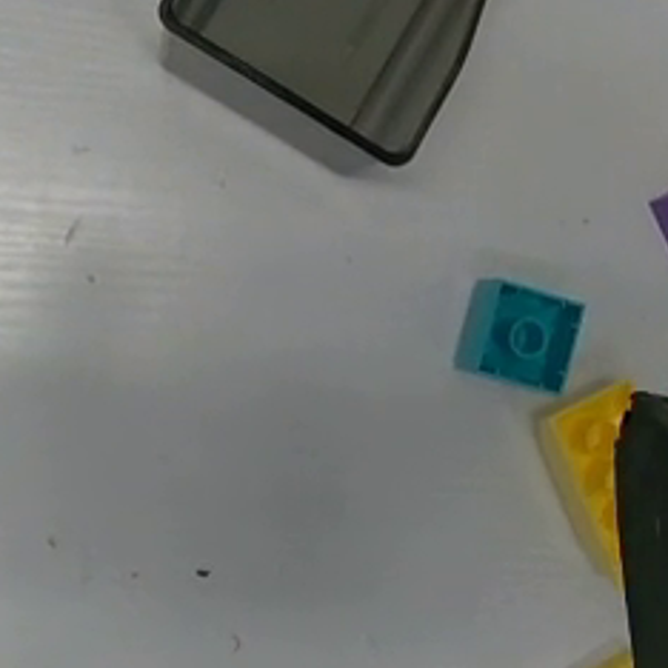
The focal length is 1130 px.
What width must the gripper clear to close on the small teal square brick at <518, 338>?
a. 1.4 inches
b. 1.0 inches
a. 1.4 inches
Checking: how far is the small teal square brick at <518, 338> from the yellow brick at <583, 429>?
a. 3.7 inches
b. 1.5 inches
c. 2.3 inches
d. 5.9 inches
b. 1.5 inches
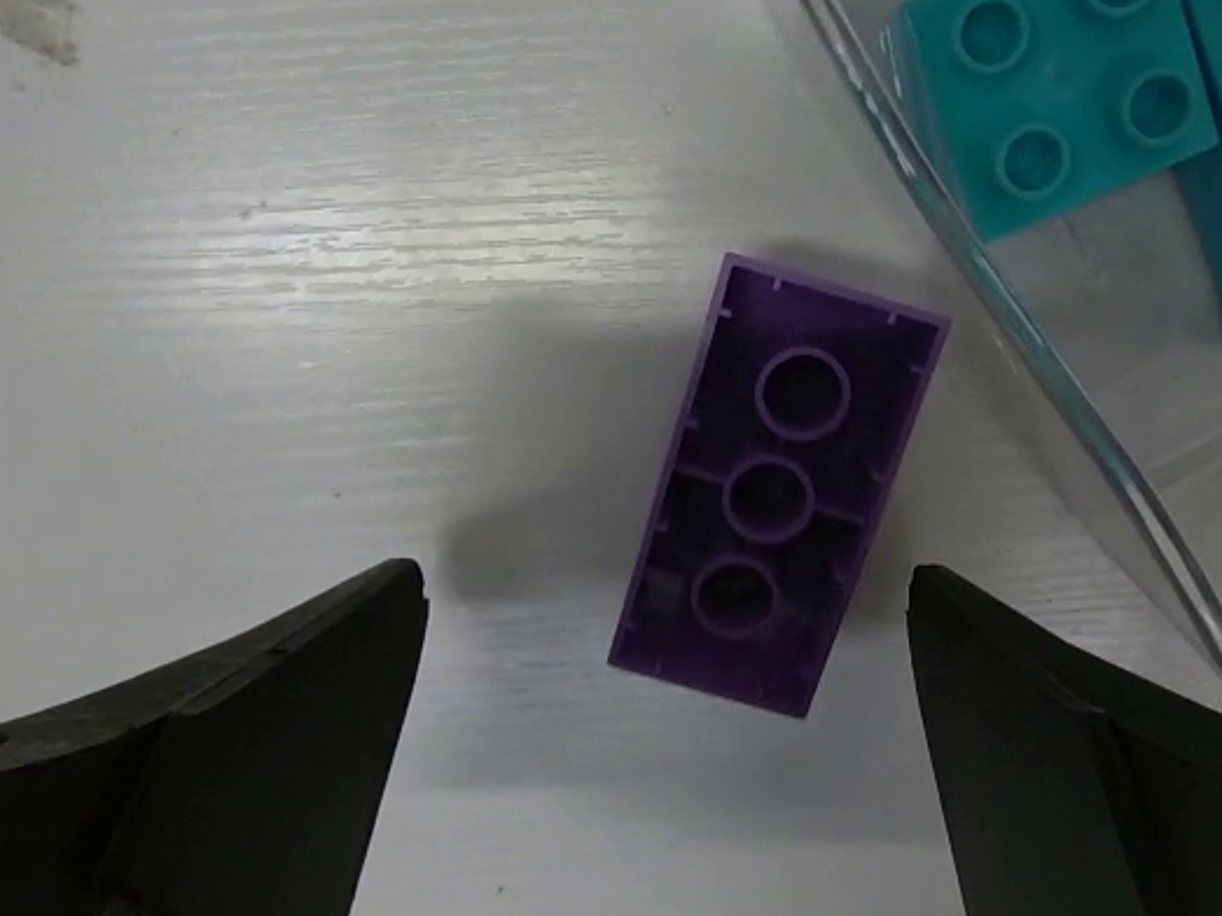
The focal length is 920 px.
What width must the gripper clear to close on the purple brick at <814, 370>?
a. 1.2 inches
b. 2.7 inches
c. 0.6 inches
a. 1.2 inches
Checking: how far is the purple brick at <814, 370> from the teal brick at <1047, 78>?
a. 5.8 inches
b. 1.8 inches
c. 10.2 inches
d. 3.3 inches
b. 1.8 inches
